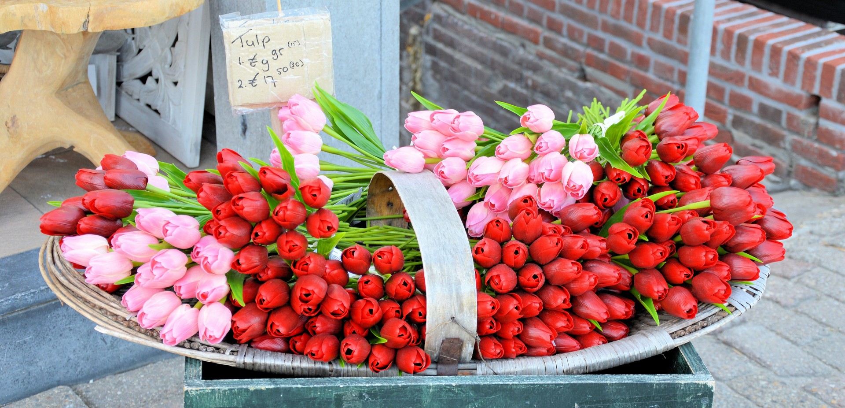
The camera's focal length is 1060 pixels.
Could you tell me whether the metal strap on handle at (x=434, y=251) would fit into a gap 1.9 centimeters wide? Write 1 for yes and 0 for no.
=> 0
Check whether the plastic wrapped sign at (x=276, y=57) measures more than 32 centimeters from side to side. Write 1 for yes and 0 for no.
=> 0
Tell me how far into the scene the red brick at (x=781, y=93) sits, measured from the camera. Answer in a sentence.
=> As far as I can tell, the red brick at (x=781, y=93) is 221.0 centimeters from the camera.
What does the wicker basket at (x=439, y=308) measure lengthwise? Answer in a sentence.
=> Measured end to end, the wicker basket at (x=439, y=308) is approximately 68.5 centimeters.
